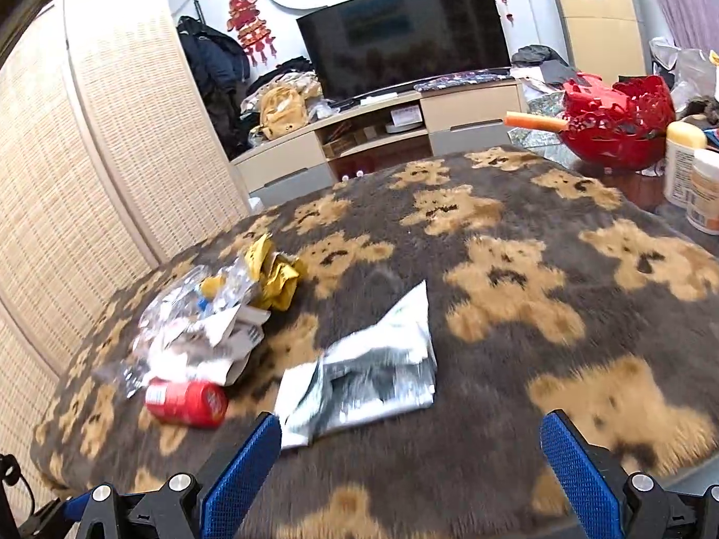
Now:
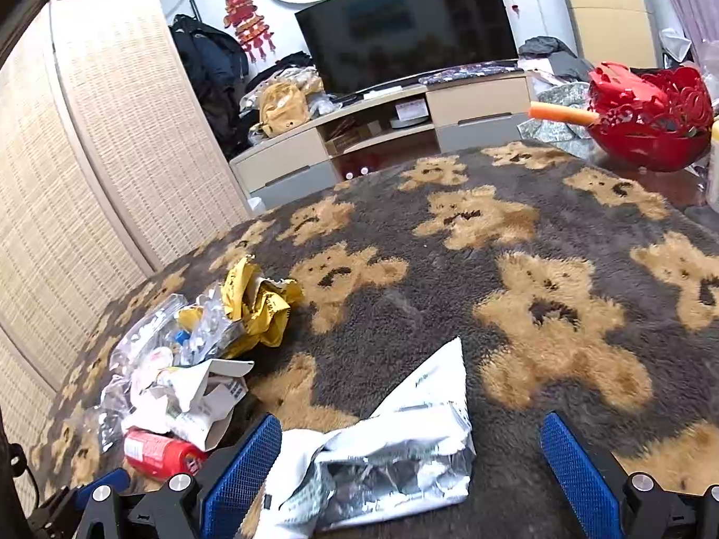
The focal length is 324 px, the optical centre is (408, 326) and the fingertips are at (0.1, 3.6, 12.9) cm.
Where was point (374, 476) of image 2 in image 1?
[362, 384]
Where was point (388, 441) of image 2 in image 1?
[372, 348]
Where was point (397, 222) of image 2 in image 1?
[387, 215]
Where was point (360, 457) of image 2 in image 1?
[351, 359]
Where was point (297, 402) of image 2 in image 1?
[302, 348]
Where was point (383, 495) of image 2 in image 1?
[368, 401]
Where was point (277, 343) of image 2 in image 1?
[286, 307]
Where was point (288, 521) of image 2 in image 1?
[293, 426]
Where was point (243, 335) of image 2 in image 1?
[259, 297]
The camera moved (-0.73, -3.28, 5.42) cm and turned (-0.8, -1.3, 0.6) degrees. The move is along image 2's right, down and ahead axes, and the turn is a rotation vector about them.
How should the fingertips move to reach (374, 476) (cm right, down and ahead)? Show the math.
Same point in image 1: (362, 384)
Lens distortion: too large to triangulate
Depth: about 12.7 cm
Right of the camera: about -1.4 cm
Down from the camera: about 6.4 cm
Offset = (right, down, depth) - fingertips = (-1.4, 6.4, 12.7) - (0.1, 3.6, 12.9) = (-1.5, 2.8, -0.2) cm
Would the fingertips close on that exact spot? no
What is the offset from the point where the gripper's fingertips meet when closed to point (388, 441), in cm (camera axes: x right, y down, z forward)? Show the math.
Same point in image 1: (372, 348)
Lens distortion: small
With the camera's turn undone = (372, 348) rotated by (0.8, 1.3, -0.6) degrees = (380, 344)
Shift in y = 344 - 441 = -97 px
Pixels from centre = 344 - 326 = 18 px
Depth = (focal length * move down - pixels from centre * move ahead) / shift = (324 * (-3.28) - 18 * 5.42) / (-97) = (-1062.72 - 97.56) / (-97) = -1160.28 / (-97) = 12.0 cm
Right of the camera: about -0.7 cm
Down from the camera: about 4.5 cm
Offset = (right, down, depth) - fingertips = (-0.7, 4.5, 12.0) - (0.1, 3.6, 12.9) = (-0.8, 0.9, -0.9) cm
Would the fingertips close on that exact spot? yes
